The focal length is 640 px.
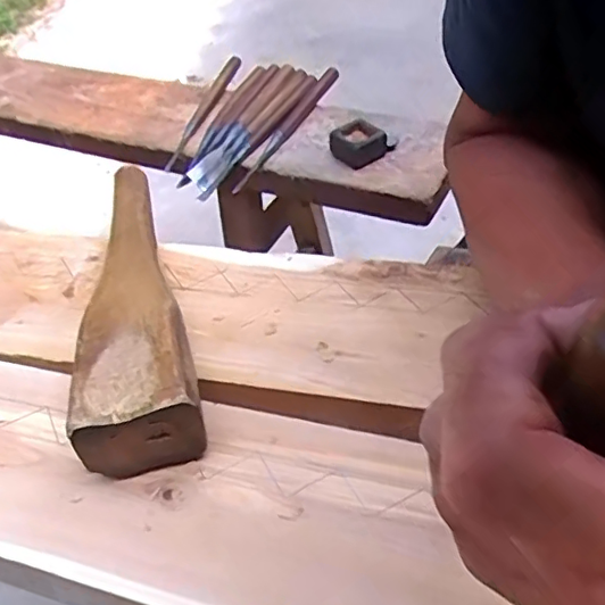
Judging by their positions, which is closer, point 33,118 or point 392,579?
point 392,579

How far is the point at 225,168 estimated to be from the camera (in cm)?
71.9

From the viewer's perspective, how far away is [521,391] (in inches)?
5.08

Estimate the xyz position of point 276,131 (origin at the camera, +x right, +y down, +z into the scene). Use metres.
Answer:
(-0.030, -0.203, 0.763)

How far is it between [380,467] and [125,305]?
0.566 ft

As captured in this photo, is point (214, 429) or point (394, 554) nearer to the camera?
point (394, 554)

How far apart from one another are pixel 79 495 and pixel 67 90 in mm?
741

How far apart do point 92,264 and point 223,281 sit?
106 millimetres

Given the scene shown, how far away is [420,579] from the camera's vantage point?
292 millimetres

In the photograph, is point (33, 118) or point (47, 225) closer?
point (33, 118)

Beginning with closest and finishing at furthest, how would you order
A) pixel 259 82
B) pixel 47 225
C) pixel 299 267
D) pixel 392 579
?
pixel 392 579, pixel 299 267, pixel 259 82, pixel 47 225

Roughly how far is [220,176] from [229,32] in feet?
5.352

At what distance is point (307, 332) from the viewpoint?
41.2 cm

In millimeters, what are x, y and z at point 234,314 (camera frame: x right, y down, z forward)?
(-45, 8, 429)

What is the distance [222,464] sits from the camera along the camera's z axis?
13.53 inches

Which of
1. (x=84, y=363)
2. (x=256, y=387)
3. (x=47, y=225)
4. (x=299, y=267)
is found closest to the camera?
(x=84, y=363)

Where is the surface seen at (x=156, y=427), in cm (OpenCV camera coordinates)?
(-7.3, 6.2, 32.2)

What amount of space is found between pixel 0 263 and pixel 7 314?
0.060 metres

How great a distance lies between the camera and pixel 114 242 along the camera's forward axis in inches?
17.10

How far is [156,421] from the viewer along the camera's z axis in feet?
1.049

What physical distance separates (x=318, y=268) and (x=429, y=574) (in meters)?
0.221

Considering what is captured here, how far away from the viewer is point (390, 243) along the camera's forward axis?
1.305m

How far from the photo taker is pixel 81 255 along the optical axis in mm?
486
